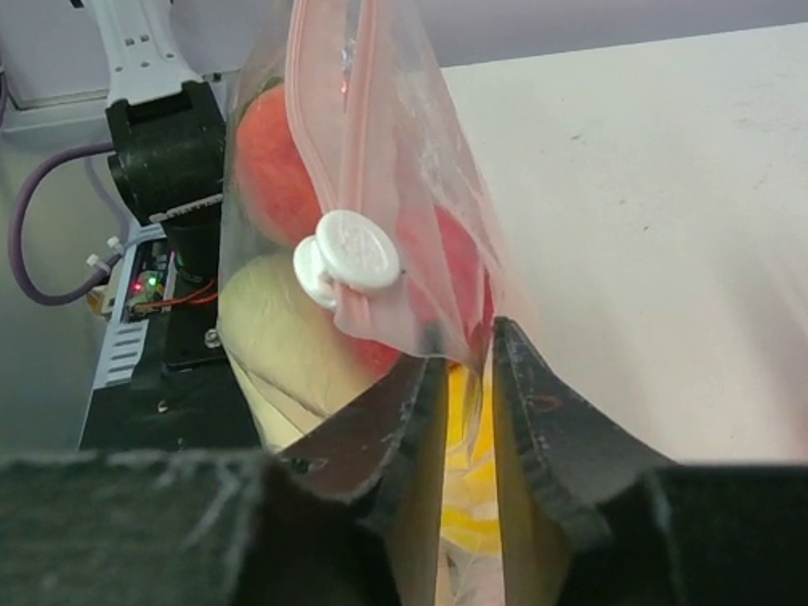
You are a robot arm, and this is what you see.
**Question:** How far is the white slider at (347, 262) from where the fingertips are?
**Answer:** 3.2 cm

